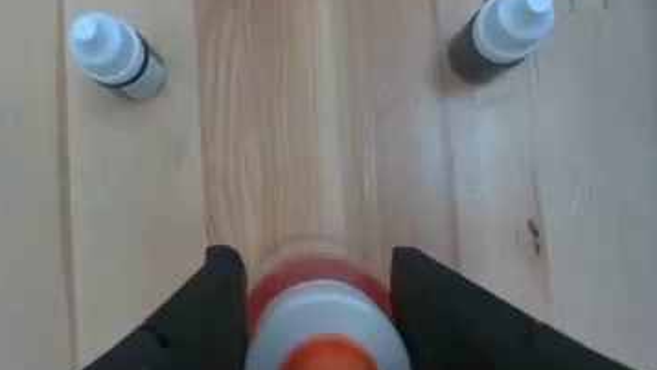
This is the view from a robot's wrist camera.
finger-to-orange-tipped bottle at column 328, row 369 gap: 2.7 centimeters
